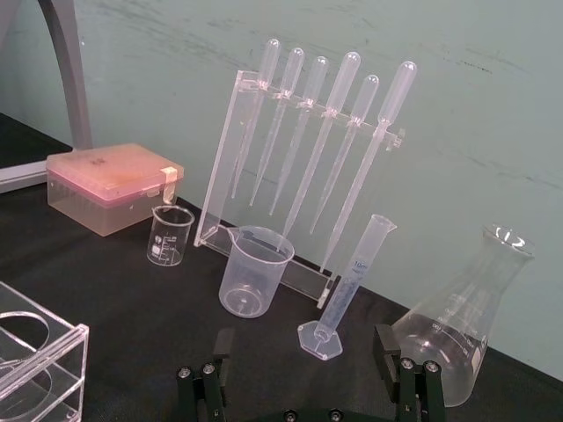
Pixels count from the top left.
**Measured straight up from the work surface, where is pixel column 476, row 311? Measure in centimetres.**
10

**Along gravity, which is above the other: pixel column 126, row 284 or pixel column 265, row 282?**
pixel column 265, row 282

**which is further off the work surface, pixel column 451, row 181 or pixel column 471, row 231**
pixel column 451, row 181

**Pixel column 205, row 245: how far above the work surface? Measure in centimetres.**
0

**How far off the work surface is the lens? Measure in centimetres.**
23

